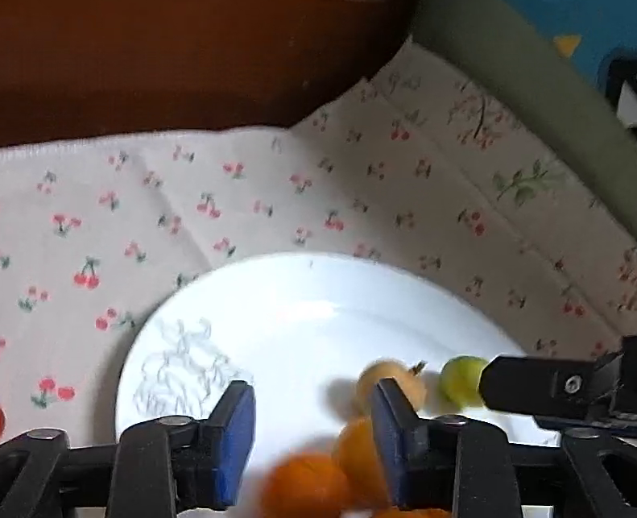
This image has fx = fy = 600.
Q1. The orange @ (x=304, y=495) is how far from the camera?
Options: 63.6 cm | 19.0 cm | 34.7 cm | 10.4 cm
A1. 19.0 cm

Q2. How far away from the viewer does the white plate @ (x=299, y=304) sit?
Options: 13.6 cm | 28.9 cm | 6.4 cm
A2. 28.9 cm

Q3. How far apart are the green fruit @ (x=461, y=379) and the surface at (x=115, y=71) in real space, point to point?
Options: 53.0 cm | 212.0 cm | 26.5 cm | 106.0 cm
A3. 26.5 cm

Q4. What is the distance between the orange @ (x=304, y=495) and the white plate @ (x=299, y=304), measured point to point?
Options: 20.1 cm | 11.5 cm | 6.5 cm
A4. 11.5 cm

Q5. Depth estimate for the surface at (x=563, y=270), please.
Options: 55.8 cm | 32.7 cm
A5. 32.7 cm

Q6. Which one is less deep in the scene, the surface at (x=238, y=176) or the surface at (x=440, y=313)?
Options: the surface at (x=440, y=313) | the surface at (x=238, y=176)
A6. the surface at (x=440, y=313)

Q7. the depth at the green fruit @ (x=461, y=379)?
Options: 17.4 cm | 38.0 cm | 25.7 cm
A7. 25.7 cm

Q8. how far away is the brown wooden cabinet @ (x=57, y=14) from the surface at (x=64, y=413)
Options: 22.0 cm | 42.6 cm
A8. 22.0 cm

